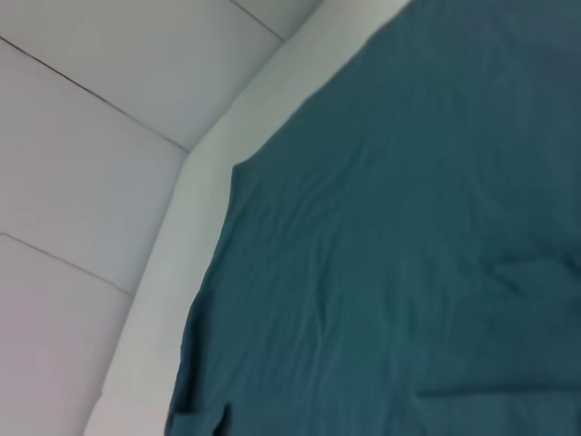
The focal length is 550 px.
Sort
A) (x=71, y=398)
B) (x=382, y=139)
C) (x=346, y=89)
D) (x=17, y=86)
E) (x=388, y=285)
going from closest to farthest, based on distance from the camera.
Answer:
(x=388, y=285) < (x=382, y=139) < (x=346, y=89) < (x=71, y=398) < (x=17, y=86)

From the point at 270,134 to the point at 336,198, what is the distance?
315mm

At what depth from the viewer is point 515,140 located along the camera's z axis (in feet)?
1.14

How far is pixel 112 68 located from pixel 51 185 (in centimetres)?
26.8

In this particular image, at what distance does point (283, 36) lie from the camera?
1003 millimetres

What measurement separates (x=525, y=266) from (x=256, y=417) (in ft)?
0.84

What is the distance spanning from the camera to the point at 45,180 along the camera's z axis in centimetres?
105.0

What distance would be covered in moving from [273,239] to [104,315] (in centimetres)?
54.4

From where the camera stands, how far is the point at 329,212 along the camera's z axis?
0.52 m

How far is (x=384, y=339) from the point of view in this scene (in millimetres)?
357

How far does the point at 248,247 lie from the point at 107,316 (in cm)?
48.1

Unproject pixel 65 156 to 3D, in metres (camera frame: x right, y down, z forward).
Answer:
(-0.454, -0.126, 1.095)

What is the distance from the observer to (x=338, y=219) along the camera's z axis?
1.631 feet

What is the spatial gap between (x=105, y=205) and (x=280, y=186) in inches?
22.53

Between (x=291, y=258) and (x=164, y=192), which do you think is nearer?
(x=291, y=258)

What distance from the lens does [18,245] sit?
970mm

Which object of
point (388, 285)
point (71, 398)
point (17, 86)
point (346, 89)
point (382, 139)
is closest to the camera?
point (388, 285)

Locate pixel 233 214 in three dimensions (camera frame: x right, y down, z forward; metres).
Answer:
(-0.085, -0.008, 0.753)

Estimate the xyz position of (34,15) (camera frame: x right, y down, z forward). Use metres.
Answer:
(-0.495, -0.388, 1.050)

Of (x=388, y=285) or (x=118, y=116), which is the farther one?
(x=118, y=116)

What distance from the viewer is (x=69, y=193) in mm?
1068

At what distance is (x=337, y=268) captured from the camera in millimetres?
455
